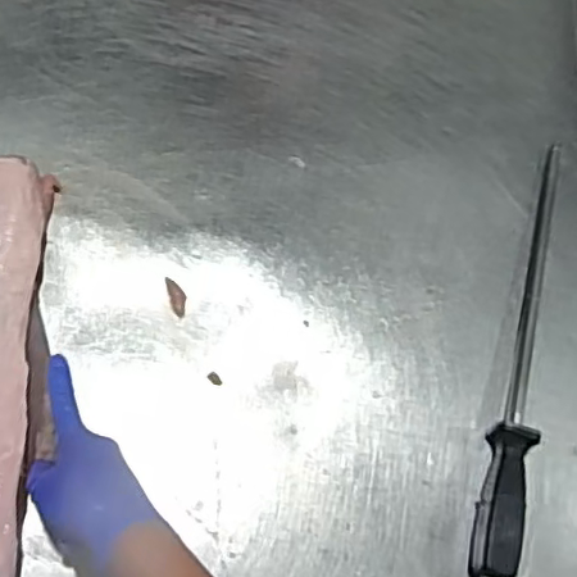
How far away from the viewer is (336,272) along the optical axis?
72.3 centimetres

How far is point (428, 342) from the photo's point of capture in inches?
28.16

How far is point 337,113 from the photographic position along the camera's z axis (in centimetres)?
78.2

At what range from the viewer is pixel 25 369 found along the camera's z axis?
1.947ft

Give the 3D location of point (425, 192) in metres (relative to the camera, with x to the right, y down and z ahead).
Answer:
(0.128, -0.095, 0.766)

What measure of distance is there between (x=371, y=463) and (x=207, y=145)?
333mm

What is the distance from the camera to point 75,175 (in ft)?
2.303

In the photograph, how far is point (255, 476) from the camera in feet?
2.117

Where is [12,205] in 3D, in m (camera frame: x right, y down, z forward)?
(-0.241, -0.073, 0.628)

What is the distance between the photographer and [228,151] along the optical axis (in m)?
0.746

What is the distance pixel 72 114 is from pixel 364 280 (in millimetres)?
330

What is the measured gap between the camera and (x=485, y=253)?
29.76 inches

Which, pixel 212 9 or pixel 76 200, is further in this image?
pixel 212 9

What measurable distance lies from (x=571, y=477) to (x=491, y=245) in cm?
21.5

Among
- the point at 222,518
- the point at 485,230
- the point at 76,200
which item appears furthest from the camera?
the point at 485,230

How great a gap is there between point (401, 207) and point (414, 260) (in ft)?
0.180

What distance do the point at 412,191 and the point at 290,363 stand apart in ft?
0.700

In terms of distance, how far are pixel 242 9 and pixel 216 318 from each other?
0.362m

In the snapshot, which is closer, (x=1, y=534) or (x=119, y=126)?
(x=1, y=534)

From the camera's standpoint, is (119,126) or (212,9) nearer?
(119,126)

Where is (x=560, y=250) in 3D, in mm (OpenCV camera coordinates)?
(250, -38, 768)

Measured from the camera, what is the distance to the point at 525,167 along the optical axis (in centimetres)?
79.6

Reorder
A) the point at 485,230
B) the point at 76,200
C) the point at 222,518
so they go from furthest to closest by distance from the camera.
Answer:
1. the point at 485,230
2. the point at 76,200
3. the point at 222,518
